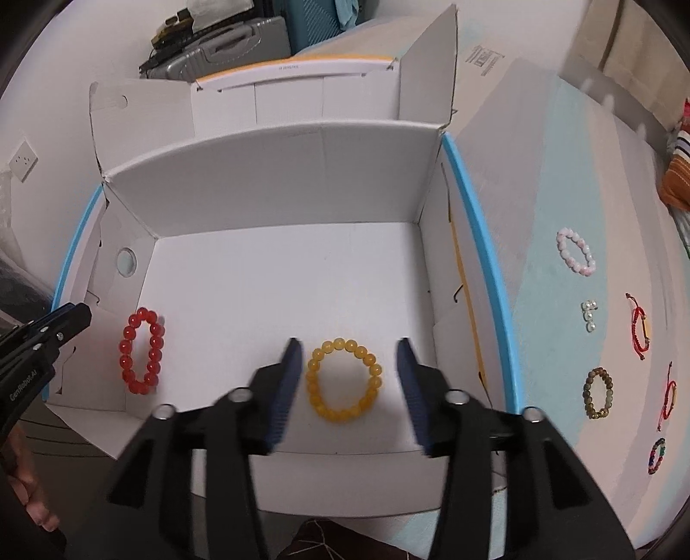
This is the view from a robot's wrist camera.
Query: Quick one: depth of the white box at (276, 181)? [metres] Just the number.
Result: 0.220
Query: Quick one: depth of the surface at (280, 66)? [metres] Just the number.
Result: 0.301
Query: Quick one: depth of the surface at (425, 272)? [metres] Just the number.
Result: 0.251
